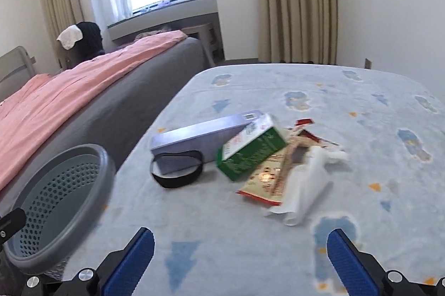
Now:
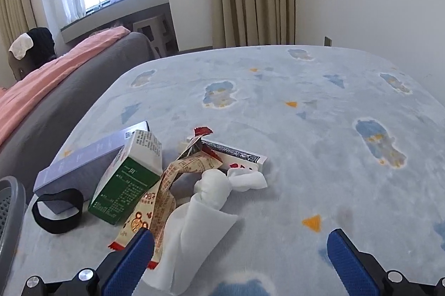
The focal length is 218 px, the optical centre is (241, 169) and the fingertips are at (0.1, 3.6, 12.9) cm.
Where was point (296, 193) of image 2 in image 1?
[363, 169]
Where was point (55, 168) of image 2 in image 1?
[174, 134]
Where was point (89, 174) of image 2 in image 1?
[210, 142]
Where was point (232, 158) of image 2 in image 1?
[323, 142]
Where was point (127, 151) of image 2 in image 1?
[267, 123]
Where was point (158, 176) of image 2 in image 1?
[285, 144]
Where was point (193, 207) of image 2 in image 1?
[313, 165]
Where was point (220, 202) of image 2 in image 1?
[322, 166]
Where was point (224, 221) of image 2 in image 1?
[324, 179]
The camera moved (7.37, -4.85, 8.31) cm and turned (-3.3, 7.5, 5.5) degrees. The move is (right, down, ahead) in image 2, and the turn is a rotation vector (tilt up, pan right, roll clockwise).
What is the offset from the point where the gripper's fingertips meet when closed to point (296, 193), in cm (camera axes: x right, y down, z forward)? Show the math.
Match in image 1: (363, 169)
Lens distortion: significant, but it mostly cancels in the depth
With the camera's turn undone = (363, 169) rotated by (3.3, -7.5, -5.5) degrees = (327, 147)
Disparity in y = 147 − 193 = -46 px
Pixels from centre = 147 − 169 = -22 px
Depth = (focal length × move down − pixels from centre × move ahead) / disparity = (218 × (-4.85) − (-22) × 8.31) / (-46) = (-1057.3 − (-182.82)) / (-46) = -874.48 / (-46) = 19.0 cm
Right of the camera ≈ 5.0 cm
Down from the camera ≈ 2.1 cm
Offset = (right, down, depth) − fingertips = (5.0, 2.1, 19.0) − (0.1, 3.6, 12.9) = (4.9, -1.5, 6.1) cm
Between the fingers? no
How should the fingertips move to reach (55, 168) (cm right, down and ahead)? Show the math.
Match in image 1: (174, 134)
Lens distortion: too large to triangulate
Estimated depth ≈ 16.8 cm
Right of the camera ≈ -19.8 cm
Down from the camera ≈ -0.2 cm
Offset = (right, down, depth) − fingertips = (-19.8, -0.2, 16.8) − (0.1, 3.6, 12.9) = (-19.9, -3.8, 3.9) cm
Between the fingers? no
